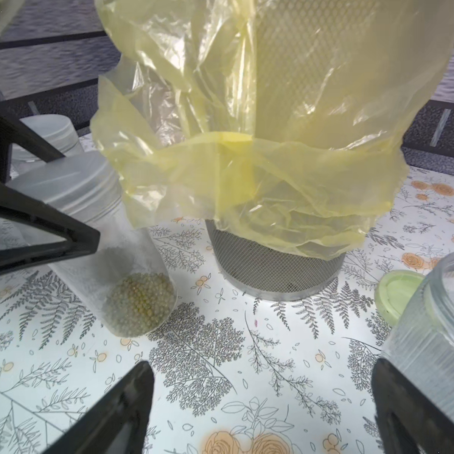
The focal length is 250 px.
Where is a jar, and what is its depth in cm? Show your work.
Location: (120, 281)
Opposite edges: (54, 161), (142, 333)
Apparent size = sqrt((142 - 54)^2 + (333 - 161)^2) = 193 px
Real size ≈ 14.4 cm
Distance from the camera = focal length * real size / apparent size = 250 * 14.4 / 193 = 18.7 cm
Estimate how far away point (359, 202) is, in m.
0.174
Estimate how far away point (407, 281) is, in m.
0.317
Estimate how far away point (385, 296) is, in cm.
29.6
